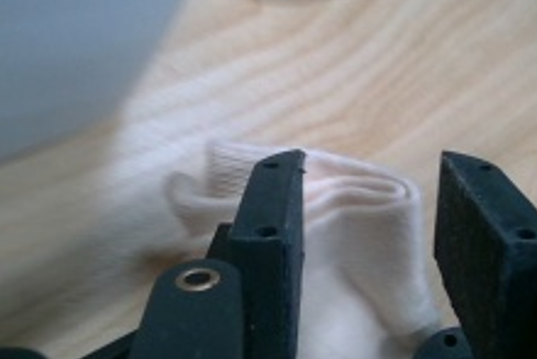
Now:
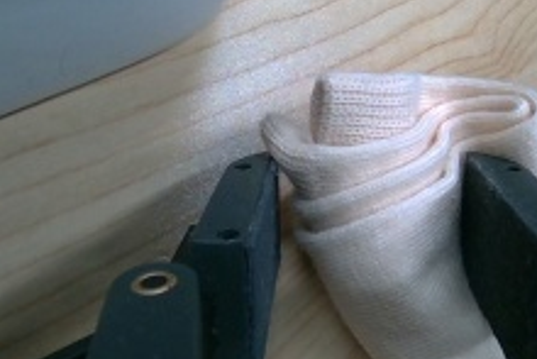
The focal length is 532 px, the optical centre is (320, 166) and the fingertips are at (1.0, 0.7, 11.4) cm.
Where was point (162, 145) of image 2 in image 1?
[73, 211]
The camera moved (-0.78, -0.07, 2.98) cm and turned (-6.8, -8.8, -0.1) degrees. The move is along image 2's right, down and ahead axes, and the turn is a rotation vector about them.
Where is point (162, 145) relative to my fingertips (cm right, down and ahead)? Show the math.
Same point in image 1: (73, 211)
Lens distortion: small
Without the rotation = (73, 211) rotated by (6.8, 8.8, 0.1) degrees = (167, 147)
Shift in x = 167 − 162 = 5 px, too small to triangulate
Depth ≈ 11.0 cm
Right of the camera = (x − centre x) × depth / focal length = (162 − 320) × 11.0 / 532 = -3.3 cm
Down from the camera = (y − centre y) × depth / focal length = (145 − 166) × 11.0 / 532 = -0.4 cm
From the fingertips = (right, down, depth) − fingertips = (-3.3, -0.4, 11.0) − (1.0, 0.7, 11.4) = (-4.3, -1.1, -0.4) cm
Between the fingers? maybe
